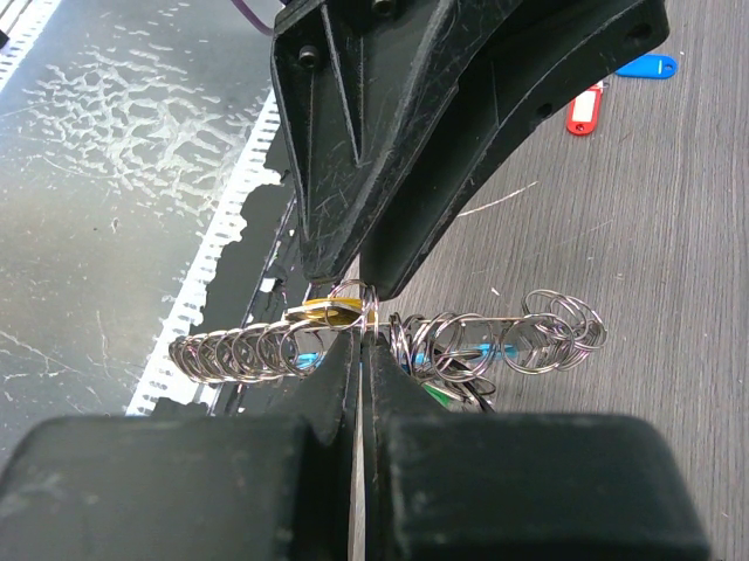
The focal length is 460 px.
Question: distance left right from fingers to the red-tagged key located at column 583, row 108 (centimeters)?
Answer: Right by 17.6 cm.

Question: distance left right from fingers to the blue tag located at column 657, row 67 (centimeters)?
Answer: Right by 23.9 cm.

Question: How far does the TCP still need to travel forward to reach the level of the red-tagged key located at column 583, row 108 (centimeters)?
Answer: 26.4 cm.

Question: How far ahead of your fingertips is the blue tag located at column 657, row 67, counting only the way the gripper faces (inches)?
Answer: 11.6 in.

